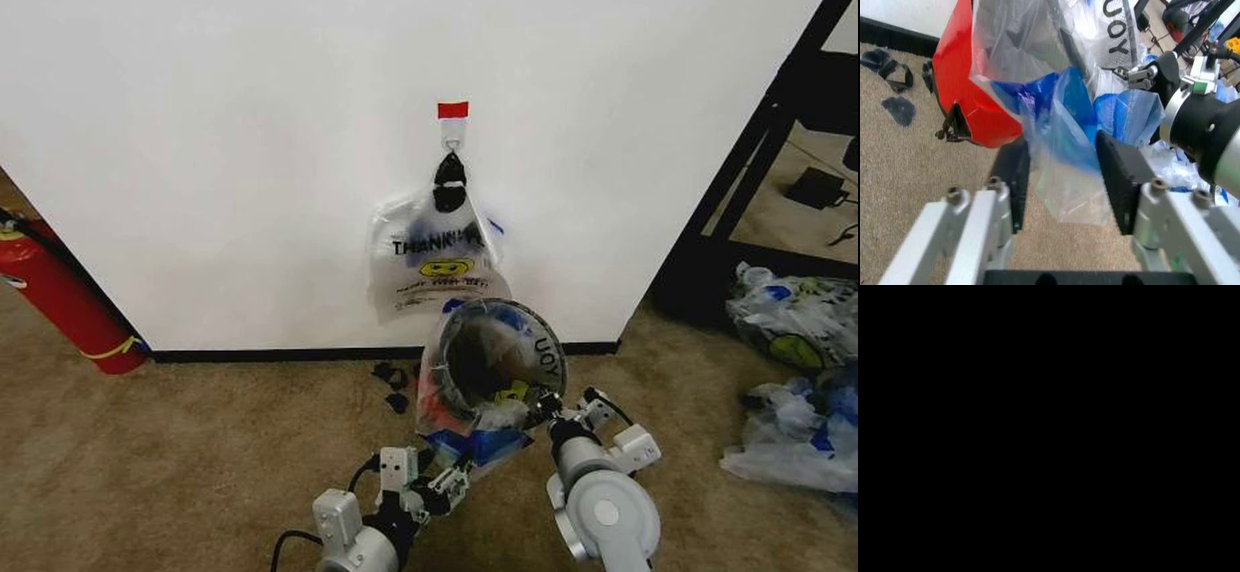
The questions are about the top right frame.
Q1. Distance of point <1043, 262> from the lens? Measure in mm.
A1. About 445 millimetres

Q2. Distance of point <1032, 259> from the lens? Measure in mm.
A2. About 434 millimetres

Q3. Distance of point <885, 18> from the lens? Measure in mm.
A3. About 422 millimetres

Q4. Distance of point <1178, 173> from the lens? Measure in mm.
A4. About 768 millimetres

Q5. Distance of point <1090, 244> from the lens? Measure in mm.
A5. About 538 millimetres

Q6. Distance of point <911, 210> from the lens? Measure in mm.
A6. About 369 millimetres

